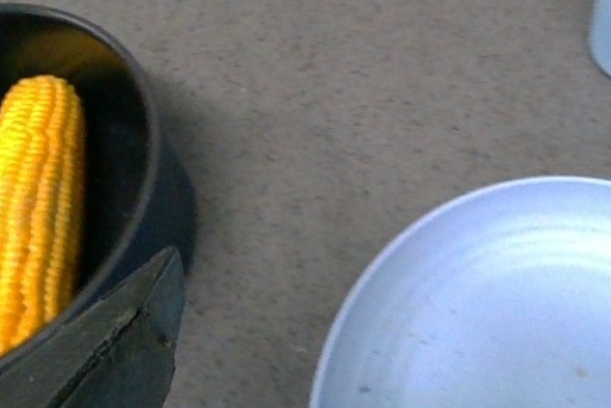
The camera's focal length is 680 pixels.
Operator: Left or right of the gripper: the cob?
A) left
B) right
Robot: A
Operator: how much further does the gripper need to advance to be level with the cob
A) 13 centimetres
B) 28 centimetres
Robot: A
